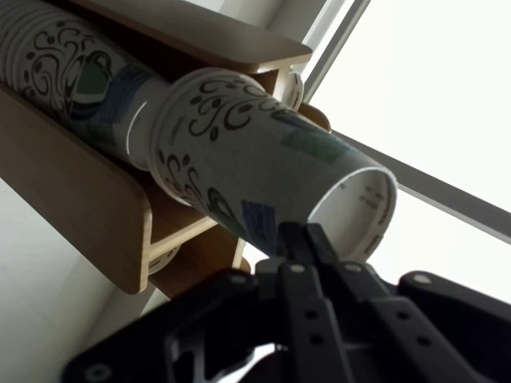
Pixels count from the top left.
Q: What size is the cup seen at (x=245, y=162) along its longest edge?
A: 12.6 cm
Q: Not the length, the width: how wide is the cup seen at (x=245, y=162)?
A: 6.3 cm
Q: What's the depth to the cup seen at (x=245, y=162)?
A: 18.3 cm
